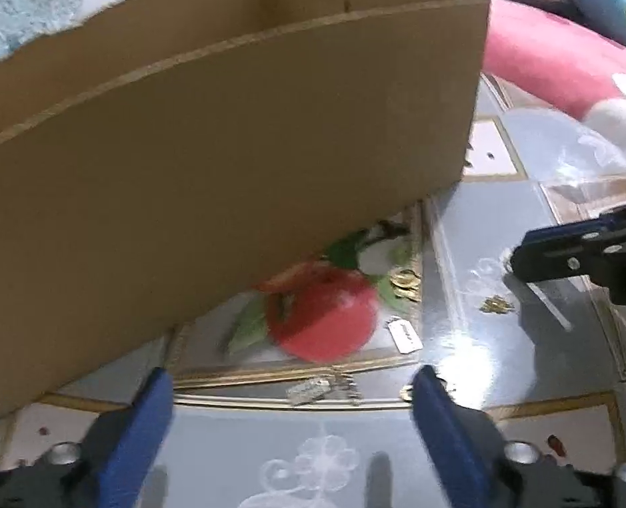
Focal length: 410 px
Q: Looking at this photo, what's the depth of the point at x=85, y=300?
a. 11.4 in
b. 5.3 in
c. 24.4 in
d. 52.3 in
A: b.
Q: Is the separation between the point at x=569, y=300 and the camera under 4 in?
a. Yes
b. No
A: b.
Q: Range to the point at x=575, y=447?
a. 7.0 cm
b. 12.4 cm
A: b.
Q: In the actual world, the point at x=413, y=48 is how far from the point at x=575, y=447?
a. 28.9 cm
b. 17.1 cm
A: b.
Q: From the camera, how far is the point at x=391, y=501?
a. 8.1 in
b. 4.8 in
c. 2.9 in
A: b.
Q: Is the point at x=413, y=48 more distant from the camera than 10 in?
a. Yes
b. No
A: b.
